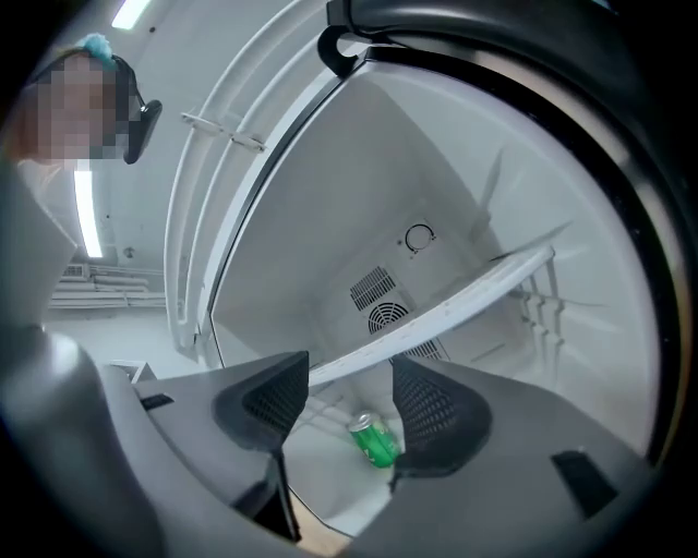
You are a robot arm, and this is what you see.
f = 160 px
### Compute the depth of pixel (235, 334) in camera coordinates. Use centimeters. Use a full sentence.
The camera sees pixel (235, 334) at a depth of 23.9 cm.

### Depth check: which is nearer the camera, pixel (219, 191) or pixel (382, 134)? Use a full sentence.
Between pixel (219, 191) and pixel (382, 134), the one more in the foreground is pixel (382, 134).

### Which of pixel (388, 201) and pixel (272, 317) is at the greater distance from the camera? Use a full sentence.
For pixel (388, 201) versus pixel (272, 317), the deeper object is pixel (272, 317).

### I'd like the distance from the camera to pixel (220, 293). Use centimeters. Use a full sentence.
The estimated depth of pixel (220, 293) from the camera is 19.3 cm.

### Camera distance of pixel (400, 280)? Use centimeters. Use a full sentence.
The distance between the lens and pixel (400, 280) is 26.2 cm.

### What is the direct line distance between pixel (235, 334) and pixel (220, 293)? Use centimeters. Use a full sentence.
Taking depth into account, pixel (235, 334) and pixel (220, 293) are 8.9 cm apart.

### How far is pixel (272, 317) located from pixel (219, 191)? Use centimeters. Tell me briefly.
Straight-line distance, pixel (272, 317) to pixel (219, 191): 85.2 cm.

